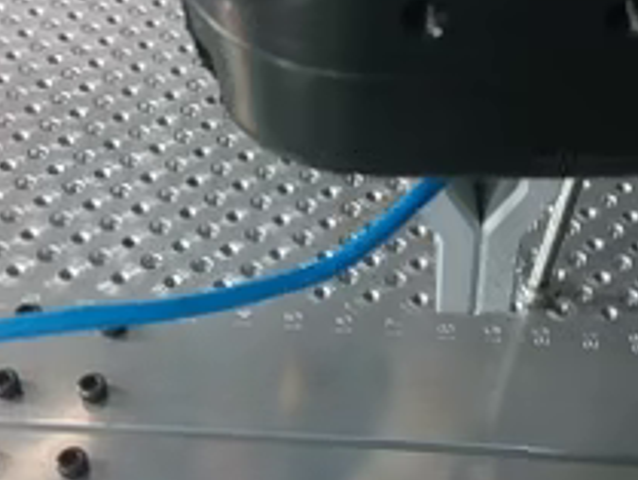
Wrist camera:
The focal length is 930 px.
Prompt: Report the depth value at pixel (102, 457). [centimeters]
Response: Estimated at 32.2 cm.

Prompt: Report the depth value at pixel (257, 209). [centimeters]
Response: Estimated at 40.9 cm.

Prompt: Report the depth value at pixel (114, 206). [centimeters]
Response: Estimated at 40.7 cm.

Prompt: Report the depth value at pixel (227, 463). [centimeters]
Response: Estimated at 32.2 cm.

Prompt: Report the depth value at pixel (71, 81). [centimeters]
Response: Estimated at 46.6 cm.

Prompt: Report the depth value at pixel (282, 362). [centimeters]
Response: Estimated at 35.3 cm.

